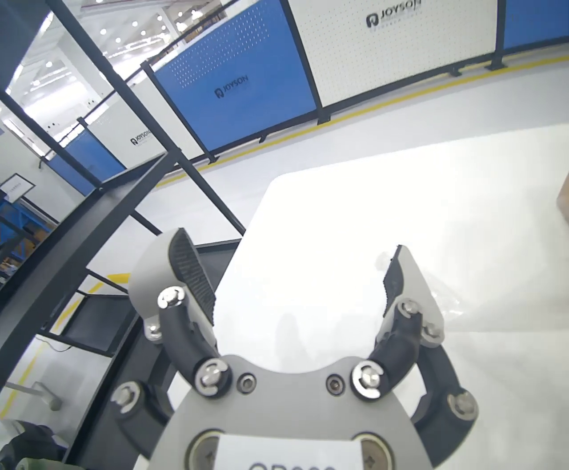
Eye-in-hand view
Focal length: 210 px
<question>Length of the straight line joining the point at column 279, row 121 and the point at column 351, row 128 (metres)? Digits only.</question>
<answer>0.809</answer>
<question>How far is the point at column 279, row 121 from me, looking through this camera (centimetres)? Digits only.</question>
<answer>222.1</answer>
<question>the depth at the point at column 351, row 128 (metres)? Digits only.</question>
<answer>1.807</answer>
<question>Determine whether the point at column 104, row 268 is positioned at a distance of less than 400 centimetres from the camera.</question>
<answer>Yes</answer>
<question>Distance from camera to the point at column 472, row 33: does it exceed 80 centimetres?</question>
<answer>Yes</answer>
